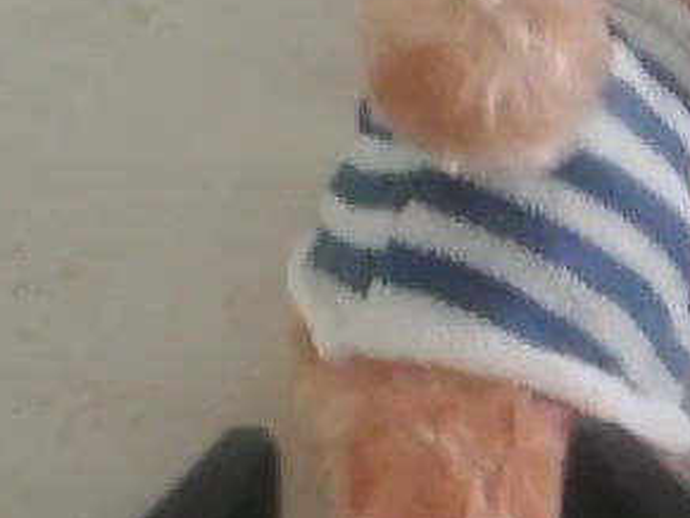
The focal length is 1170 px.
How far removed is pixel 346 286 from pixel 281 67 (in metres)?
0.147

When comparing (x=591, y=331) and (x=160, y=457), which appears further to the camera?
(x=160, y=457)

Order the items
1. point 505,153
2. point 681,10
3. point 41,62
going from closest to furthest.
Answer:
point 505,153, point 681,10, point 41,62

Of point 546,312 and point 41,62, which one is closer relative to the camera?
point 546,312

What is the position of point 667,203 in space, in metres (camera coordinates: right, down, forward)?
(0.070, -0.012, 0.250)

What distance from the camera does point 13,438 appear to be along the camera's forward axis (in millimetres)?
300

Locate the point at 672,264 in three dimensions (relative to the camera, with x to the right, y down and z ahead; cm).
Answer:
(7.1, 0.1, 25.0)

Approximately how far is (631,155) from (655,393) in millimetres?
51

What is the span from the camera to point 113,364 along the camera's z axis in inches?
12.36

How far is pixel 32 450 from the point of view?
29.9 cm

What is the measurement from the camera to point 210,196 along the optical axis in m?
0.342

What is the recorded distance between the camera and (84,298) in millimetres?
320

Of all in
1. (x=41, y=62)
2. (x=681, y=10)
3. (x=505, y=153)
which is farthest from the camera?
(x=41, y=62)

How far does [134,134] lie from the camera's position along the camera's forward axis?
13.63 inches

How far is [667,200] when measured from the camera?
0.250m

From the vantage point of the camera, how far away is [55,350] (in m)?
0.312

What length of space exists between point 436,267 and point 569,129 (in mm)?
43

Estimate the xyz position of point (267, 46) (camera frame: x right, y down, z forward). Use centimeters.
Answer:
(-2.4, -6.7, 37.1)

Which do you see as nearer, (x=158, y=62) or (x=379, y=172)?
(x=379, y=172)

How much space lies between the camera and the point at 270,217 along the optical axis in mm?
343

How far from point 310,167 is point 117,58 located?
0.066 meters

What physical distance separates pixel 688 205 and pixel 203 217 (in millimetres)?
142
